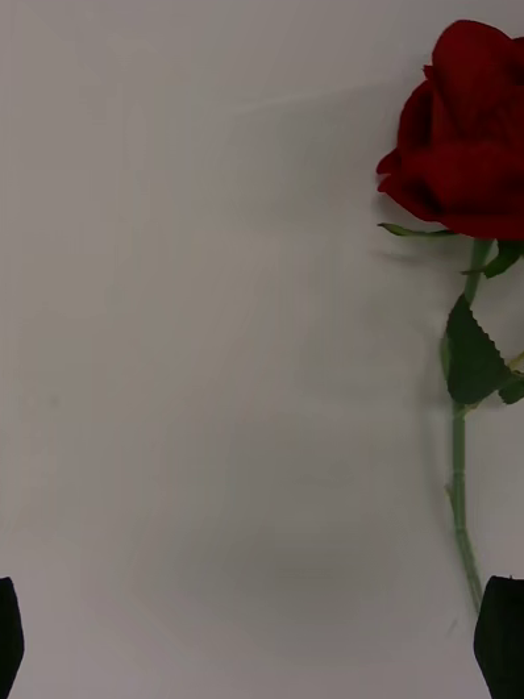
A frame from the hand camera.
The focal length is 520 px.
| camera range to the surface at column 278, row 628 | 28.2 cm |
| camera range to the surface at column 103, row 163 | 21.2 cm |
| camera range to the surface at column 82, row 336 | 23.1 cm |
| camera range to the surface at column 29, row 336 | 23.0 cm |
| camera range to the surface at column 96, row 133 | 20.9 cm |
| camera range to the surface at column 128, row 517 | 25.8 cm |
